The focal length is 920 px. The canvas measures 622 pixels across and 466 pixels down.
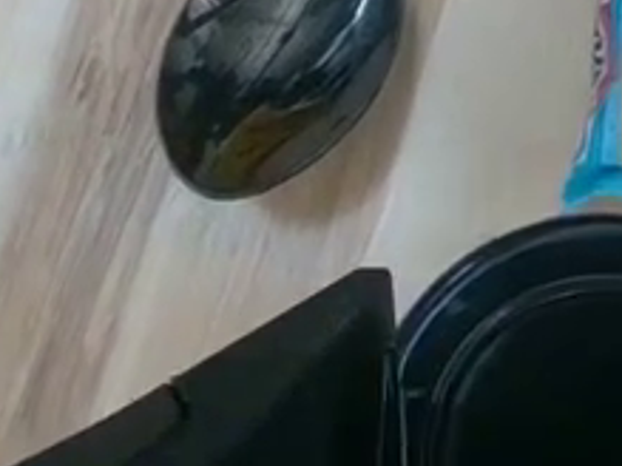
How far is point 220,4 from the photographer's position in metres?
0.175

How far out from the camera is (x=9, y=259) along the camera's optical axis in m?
0.209

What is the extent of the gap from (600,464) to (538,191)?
10.9 centimetres

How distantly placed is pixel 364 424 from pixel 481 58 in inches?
4.51

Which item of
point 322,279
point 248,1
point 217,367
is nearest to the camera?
point 217,367

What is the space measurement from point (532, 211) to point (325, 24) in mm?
57

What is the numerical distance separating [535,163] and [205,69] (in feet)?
0.222

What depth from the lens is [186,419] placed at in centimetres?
7.4

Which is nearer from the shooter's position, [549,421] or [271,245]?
[549,421]

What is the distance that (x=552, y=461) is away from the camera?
8.5 cm

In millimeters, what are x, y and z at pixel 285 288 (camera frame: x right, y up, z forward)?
(-4, -11, 197)

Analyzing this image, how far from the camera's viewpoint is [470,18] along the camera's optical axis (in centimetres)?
19.2

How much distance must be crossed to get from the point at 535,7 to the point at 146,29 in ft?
0.272

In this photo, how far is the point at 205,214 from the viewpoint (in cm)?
20.1

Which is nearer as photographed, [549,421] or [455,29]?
[549,421]

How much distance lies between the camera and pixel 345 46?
0.171m

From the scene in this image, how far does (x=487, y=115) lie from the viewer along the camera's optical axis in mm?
190

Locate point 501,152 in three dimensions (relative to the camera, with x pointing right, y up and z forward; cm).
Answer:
(3.9, 1.7, 18.9)

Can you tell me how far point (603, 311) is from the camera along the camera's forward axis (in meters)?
0.086

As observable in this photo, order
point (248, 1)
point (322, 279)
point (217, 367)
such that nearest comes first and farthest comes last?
point (217, 367), point (248, 1), point (322, 279)

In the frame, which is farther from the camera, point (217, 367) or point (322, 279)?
point (322, 279)

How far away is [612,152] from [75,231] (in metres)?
0.111

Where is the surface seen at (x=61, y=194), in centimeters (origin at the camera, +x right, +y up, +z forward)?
(-4.9, 0.9, 20.8)
